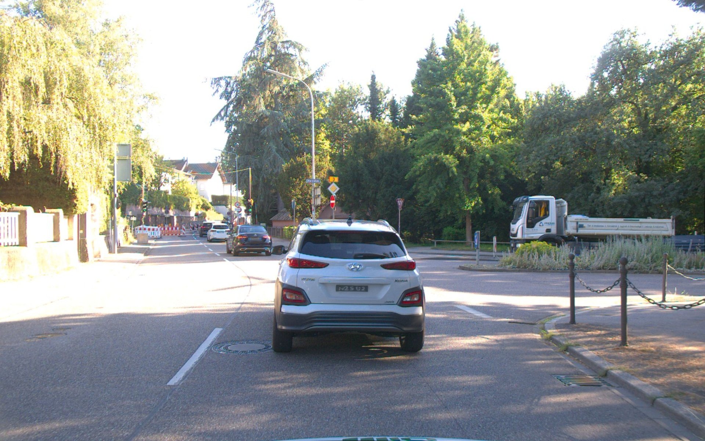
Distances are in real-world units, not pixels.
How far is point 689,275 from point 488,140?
19.6 m

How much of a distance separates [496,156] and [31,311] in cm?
3275

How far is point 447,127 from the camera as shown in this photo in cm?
3804

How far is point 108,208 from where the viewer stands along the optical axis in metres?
31.4

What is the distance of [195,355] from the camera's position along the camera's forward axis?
6.78 m

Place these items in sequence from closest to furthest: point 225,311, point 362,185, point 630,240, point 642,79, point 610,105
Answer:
point 225,311 < point 630,240 < point 642,79 < point 610,105 < point 362,185

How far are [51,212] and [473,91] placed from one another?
28.5 meters

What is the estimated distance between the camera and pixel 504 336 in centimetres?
836

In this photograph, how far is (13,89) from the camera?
1330 centimetres

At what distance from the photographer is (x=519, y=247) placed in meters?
22.6

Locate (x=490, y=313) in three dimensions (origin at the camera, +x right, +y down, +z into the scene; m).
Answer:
(2.37, 1.66, 10.68)

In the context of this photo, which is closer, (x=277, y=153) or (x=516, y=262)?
(x=516, y=262)

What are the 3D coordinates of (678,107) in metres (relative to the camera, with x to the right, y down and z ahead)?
(18.87, -6.17, 35.00)

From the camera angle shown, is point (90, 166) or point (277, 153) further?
point (277, 153)

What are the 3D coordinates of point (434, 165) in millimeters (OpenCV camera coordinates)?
(5062, -3261, 39240)

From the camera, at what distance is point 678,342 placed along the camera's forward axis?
24.2 feet

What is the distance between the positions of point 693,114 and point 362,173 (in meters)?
20.1

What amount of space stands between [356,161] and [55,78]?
29519 millimetres

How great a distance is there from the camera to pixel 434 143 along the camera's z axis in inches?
1582

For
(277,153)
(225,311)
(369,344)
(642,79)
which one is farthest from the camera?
(277,153)

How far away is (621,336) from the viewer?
7676 mm

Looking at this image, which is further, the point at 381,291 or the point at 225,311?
the point at 225,311

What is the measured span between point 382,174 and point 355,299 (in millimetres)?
34881
